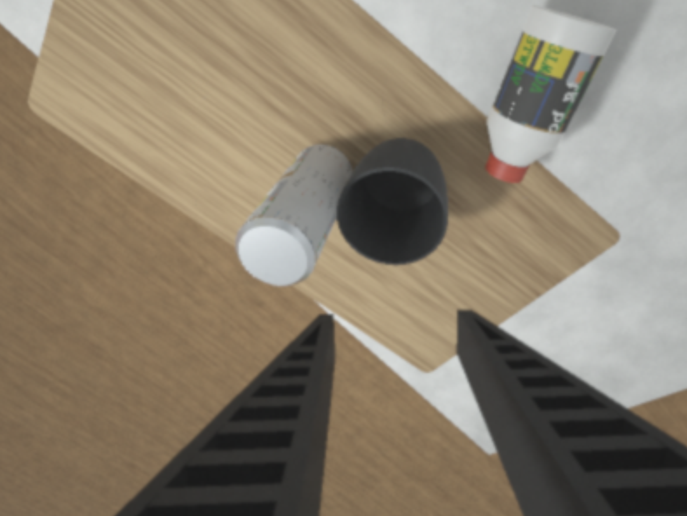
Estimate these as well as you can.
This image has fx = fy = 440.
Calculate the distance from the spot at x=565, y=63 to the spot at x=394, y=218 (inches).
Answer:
Roughly 7.0 inches.
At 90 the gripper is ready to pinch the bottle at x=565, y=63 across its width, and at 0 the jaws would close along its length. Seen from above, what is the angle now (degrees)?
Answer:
Roughly 76 deg.
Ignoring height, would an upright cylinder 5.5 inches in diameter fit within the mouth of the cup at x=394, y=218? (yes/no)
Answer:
No.
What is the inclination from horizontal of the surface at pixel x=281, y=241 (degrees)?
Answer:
Roughly 1 deg.
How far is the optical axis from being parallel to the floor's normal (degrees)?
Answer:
Roughly 37 deg.
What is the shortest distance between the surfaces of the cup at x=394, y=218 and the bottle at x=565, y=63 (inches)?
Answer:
Roughly 1.2 inches.
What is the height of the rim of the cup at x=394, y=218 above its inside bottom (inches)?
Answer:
Roughly 2.9 inches.
